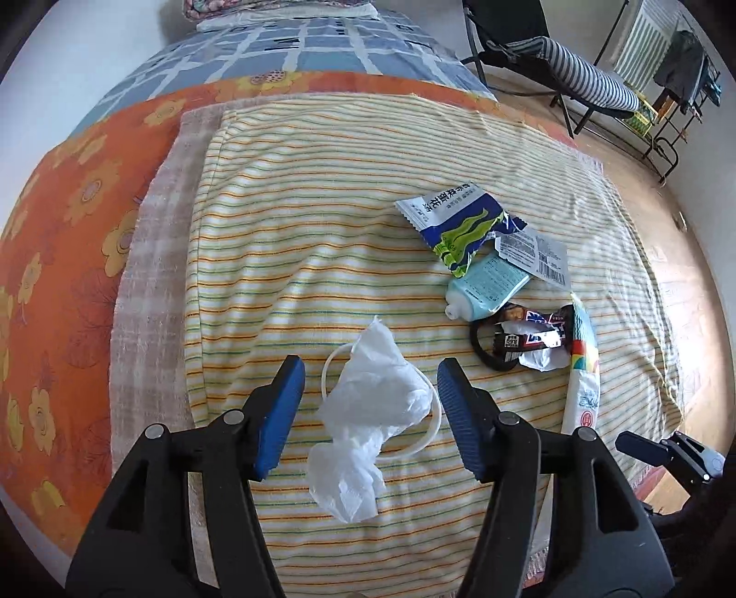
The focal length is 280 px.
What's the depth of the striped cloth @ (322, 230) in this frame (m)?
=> Roughly 0.186 m
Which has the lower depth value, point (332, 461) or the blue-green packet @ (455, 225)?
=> Point (332, 461)
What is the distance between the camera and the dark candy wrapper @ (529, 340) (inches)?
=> Roughly 6.2 in
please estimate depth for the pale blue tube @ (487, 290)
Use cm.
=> Roughly 17.7 cm
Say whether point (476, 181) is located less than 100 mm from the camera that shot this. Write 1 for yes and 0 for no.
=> 0
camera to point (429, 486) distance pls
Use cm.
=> Roughly 13.1 cm
